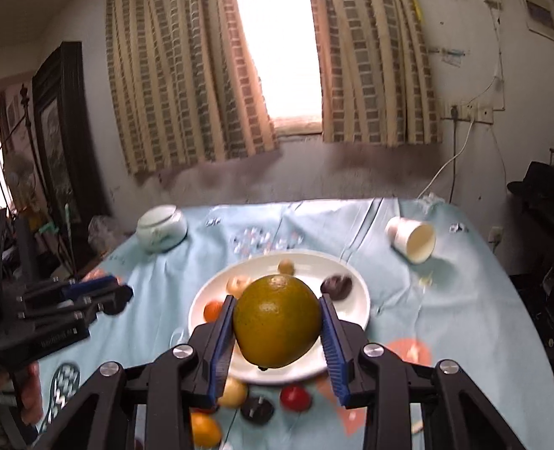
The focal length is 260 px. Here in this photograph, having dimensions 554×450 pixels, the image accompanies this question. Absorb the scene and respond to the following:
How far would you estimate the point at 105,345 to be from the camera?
33.2cm

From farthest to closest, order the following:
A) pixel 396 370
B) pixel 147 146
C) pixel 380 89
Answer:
pixel 147 146
pixel 380 89
pixel 396 370

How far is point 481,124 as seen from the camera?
79.7 centimetres

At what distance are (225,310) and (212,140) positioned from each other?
997 millimetres

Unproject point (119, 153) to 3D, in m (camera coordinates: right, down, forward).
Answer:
(-0.959, -0.447, 1.336)

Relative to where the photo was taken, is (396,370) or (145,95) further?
(145,95)

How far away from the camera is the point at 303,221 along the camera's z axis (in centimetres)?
59.2

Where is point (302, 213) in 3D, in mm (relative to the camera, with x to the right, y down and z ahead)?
(62, -29, 635)

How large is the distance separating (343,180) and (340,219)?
22.63 inches

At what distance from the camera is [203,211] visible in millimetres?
773

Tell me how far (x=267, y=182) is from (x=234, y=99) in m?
0.421

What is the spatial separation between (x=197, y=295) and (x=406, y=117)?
0.880 meters

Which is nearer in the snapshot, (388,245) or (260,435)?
(260,435)

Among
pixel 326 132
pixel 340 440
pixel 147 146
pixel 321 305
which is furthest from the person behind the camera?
pixel 147 146

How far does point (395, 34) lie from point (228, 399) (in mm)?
1050

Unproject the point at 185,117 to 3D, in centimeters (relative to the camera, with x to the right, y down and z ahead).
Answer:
(-40.5, -48.0, 102.9)

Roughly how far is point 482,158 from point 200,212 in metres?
1.166

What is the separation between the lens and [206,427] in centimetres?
19.2

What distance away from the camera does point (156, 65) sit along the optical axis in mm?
1016

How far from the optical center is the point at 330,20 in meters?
0.732

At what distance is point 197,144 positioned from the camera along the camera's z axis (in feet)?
3.506

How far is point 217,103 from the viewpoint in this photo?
0.959 metres
